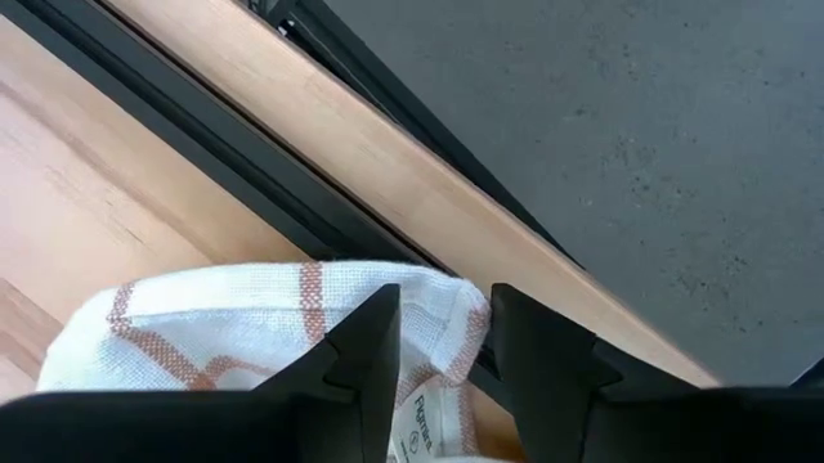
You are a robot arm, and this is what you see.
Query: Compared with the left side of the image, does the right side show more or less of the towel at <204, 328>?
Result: less
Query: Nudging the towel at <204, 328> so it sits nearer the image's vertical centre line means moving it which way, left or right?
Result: right
